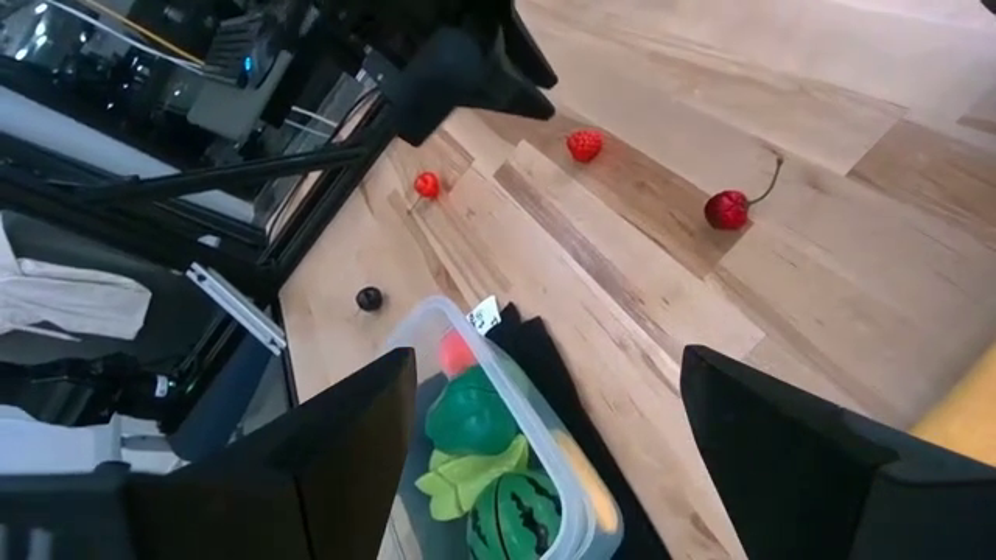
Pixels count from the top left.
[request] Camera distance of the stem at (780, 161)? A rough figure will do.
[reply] About 285 mm from the camera.
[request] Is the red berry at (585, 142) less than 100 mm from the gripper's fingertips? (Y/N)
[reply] N
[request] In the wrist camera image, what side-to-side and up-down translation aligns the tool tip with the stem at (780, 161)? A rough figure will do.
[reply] Approximately 142 mm right and 19 mm up.
